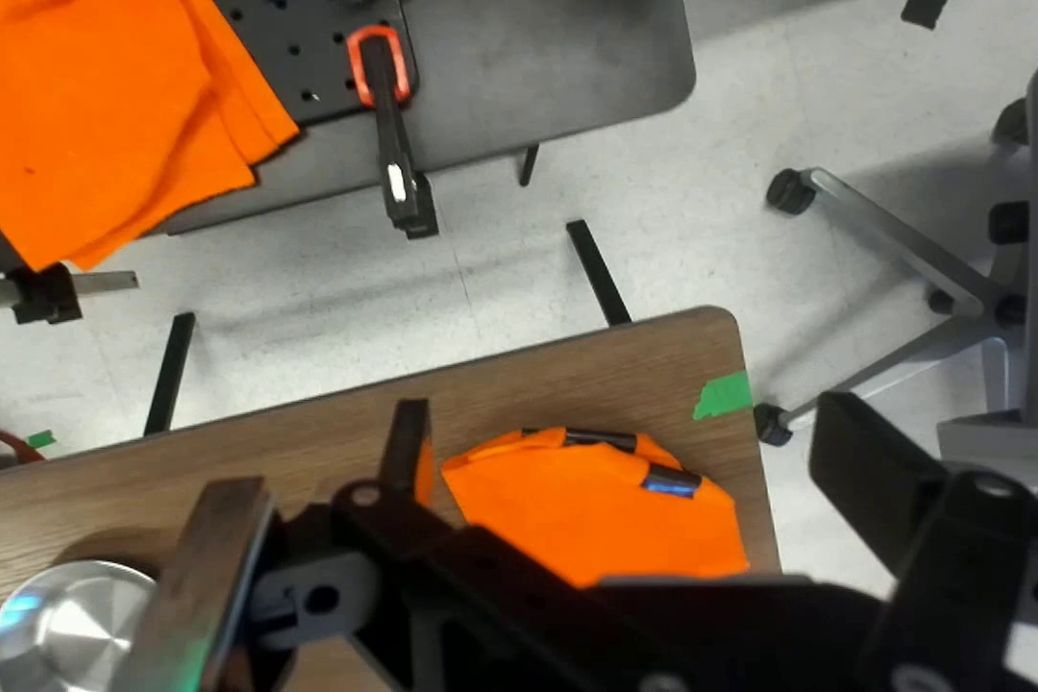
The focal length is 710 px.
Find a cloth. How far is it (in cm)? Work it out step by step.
Location: (595, 501)
Opposite edges: (462, 515), (730, 495)
Size in the image = √((730 - 462)² + (515 - 495)²) = 269 px
Actual size ≈ 18.4 cm
Distance = focal length × actual size / size in the image = 710 × 18.4 / 269 = 48.6 cm
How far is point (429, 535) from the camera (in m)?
0.104
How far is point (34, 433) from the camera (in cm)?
124.4
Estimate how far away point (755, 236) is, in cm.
120.9
